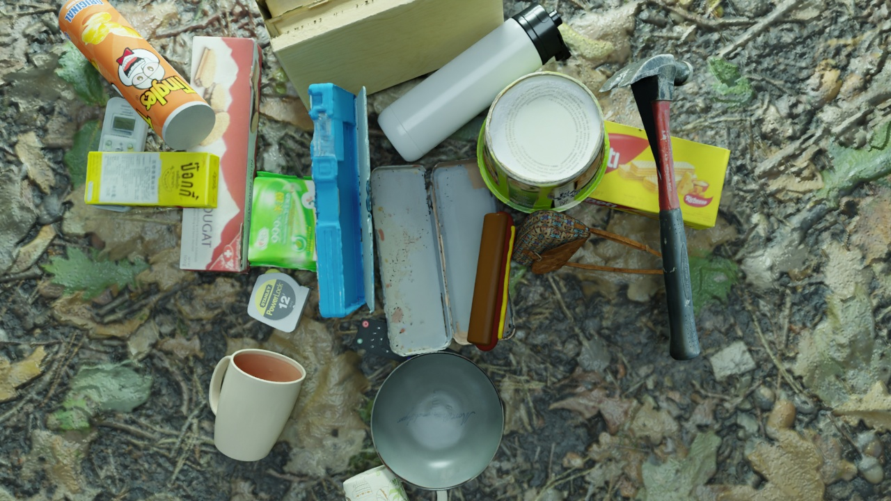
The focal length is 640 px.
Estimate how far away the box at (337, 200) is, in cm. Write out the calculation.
Edges: (334, 83), (344, 317)
True span parallel to the image plane: about 25.7 cm
Span in pixels = sqrt((344 - 334)^2 + (317 - 83)^2) = 234 px
Depth = focal length * true span / span in pixels = 640 * 25.7 / 234 = 70.3 cm
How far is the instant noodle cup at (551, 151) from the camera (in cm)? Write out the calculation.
Edges: (542, 71), (542, 210)
True span parallel to the image plane: about 14.7 cm
Span in pixels = 210 - 71 = 139 px
Depth = focal length * true span / span in pixels = 640 * 14.7 / 139 = 67.7 cm
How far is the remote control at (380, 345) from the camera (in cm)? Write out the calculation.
Edges: (355, 337), (409, 356)
True span parallel to the image plane: about 6.8 cm
Span in pixels = sqrt((409 - 355)^2 + (356 - 337)^2) = 57 px
Depth = focal length * true span / span in pixels = 640 * 6.8 / 57 = 76.4 cm
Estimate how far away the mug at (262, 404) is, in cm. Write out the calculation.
Edges: (256, 349), (256, 461)
True span parallel to the image plane: about 12.7 cm
Span in pixels = 461 - 349 = 112 px
Depth = focal length * true span / span in pixels = 640 * 12.7 / 112 = 72.6 cm
